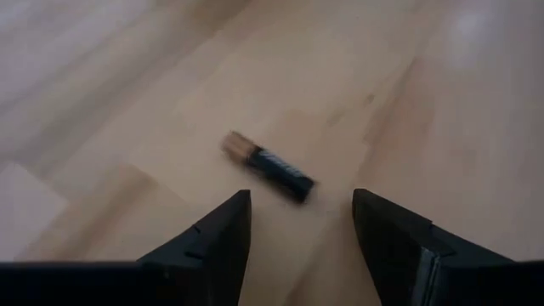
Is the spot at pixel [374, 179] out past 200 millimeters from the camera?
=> no
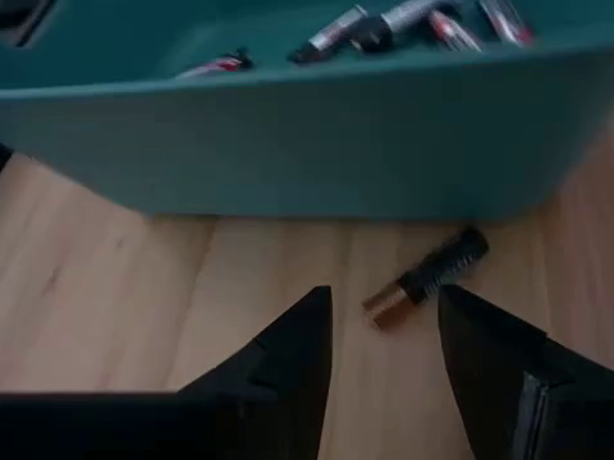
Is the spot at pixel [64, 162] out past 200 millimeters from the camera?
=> no
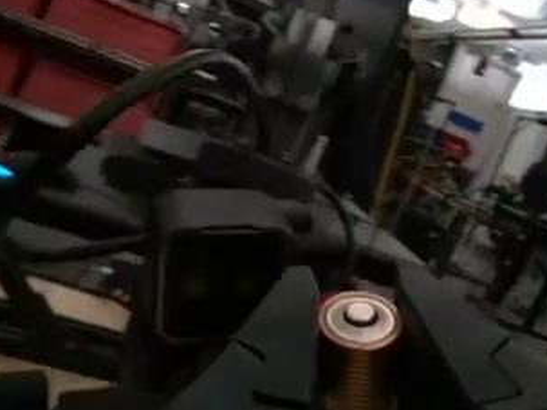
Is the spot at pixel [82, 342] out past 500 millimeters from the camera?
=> yes
